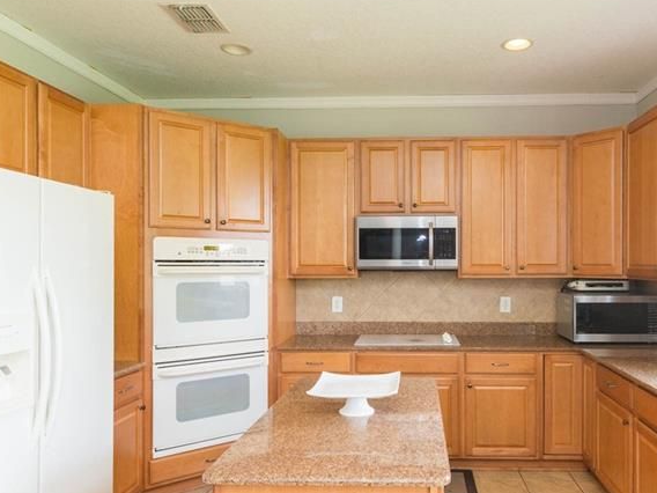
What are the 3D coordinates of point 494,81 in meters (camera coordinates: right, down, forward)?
(1.19, -1.17, 3.45)

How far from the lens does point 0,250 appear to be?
1.91 meters

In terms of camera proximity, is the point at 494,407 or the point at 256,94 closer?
the point at 494,407

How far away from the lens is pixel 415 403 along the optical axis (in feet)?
6.46

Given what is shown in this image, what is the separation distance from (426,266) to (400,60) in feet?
4.52

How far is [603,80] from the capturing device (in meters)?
3.34

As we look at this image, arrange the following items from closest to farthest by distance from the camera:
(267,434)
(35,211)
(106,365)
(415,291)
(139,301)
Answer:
(267,434), (35,211), (106,365), (139,301), (415,291)

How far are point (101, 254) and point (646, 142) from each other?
9.89 feet

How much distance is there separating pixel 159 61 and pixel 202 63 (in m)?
0.27

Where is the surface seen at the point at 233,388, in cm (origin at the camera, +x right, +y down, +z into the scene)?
(-59, 91, 328)

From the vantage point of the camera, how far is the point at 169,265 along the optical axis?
3.13 m

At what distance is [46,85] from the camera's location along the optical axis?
9.48ft

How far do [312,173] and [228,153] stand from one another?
24.5 inches

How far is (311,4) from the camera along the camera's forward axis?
2563 millimetres

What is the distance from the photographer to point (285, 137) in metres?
3.88

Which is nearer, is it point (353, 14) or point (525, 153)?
point (353, 14)

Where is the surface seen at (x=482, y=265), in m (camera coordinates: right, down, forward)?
(1.13, 0.14, 3.47)

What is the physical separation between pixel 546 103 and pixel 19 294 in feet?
11.6

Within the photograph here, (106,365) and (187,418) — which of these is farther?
(187,418)

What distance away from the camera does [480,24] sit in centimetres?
264

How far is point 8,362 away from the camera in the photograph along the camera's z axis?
1.96 metres

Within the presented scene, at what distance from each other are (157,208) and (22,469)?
1.57 m

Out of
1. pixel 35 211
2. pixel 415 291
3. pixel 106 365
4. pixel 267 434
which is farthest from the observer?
pixel 415 291
